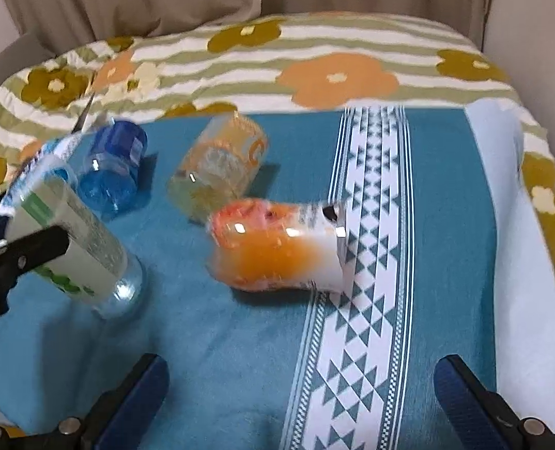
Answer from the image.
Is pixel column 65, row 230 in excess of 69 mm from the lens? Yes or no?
yes
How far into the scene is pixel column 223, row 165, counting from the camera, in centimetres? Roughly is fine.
23 cm
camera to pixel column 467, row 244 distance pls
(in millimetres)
209 mm
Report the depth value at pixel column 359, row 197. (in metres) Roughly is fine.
0.25 m
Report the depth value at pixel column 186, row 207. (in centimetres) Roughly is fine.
25 cm
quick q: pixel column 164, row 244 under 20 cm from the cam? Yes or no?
no
